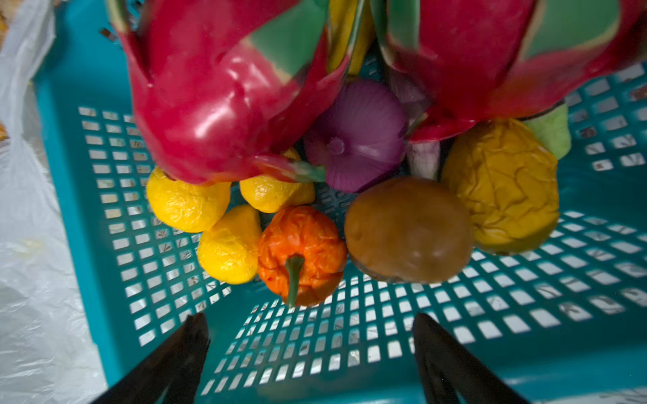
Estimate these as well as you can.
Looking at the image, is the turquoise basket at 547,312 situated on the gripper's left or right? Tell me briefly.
To grasp the turquoise basket at 547,312, the jaws have to slide right.

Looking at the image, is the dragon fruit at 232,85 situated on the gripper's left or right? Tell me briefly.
To grasp the dragon fruit at 232,85, the jaws have to slide left.

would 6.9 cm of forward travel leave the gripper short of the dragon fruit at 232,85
no

